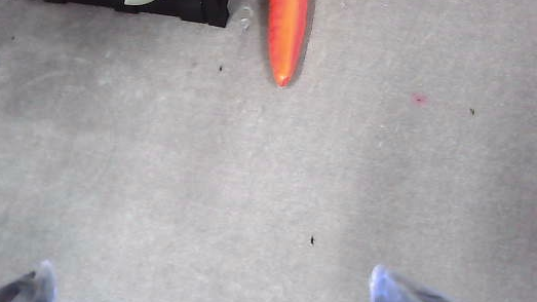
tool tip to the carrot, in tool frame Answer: Right by 57 mm, up by 74 mm, forward by 278 mm.
